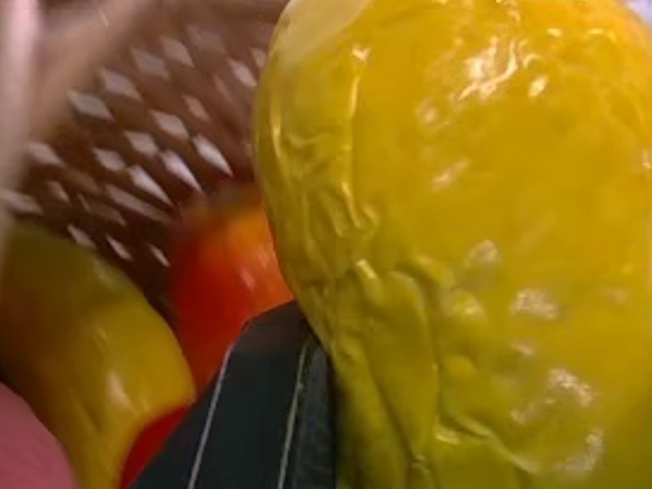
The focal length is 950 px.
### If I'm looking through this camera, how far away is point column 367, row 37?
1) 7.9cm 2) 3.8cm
1)

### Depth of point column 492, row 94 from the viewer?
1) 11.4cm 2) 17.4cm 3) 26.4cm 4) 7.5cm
4)

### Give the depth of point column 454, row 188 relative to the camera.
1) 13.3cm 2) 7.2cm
2)

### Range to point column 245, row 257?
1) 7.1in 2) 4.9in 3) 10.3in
1)

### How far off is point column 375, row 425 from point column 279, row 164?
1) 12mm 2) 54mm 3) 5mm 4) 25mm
4)

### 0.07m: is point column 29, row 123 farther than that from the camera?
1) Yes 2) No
1)

